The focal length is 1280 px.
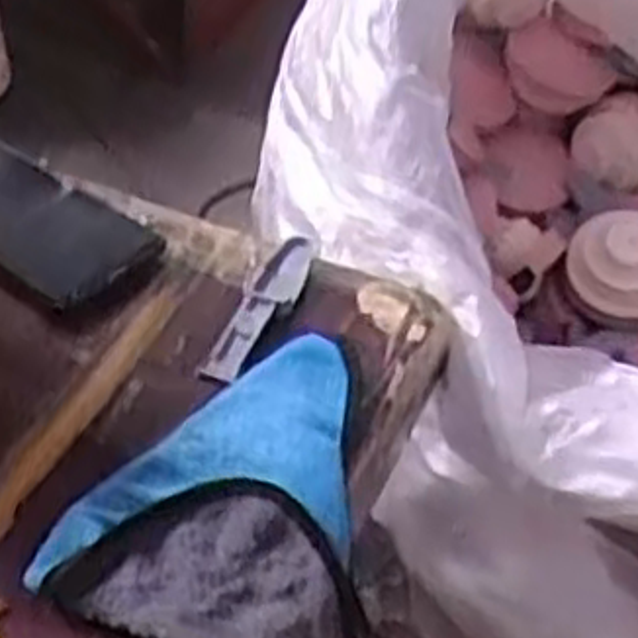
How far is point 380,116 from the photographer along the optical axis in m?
0.701

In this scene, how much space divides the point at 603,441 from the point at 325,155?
0.235 m

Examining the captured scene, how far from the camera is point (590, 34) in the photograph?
93.2 centimetres

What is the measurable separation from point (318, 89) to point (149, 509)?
0.325m

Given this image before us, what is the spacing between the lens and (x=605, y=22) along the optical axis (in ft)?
3.010

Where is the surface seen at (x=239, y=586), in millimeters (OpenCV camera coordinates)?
(-31, 102, 501)

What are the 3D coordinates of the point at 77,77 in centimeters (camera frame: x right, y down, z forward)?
(-39.0, -38.9, 204.3)

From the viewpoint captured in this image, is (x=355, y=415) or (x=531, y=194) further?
(x=531, y=194)

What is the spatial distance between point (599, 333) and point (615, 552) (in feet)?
0.699

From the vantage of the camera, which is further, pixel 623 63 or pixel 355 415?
pixel 623 63

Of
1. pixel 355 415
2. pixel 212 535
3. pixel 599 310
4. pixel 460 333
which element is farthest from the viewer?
pixel 599 310

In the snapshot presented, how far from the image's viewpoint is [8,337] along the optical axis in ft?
1.974

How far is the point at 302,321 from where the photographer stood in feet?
2.104

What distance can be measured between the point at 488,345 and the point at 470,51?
357mm

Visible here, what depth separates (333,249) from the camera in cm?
76.8

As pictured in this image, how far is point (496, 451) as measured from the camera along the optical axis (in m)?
0.643

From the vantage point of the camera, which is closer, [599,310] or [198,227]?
[198,227]

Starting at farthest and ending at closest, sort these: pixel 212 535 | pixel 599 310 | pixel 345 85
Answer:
pixel 599 310
pixel 345 85
pixel 212 535

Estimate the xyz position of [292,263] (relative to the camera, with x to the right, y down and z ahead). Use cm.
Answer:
(-1.4, -2.9, 67.3)

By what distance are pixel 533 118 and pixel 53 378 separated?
0.500 m

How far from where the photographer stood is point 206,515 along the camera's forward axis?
1.697ft

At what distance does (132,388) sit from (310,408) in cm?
8.6

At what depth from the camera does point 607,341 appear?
0.889 metres
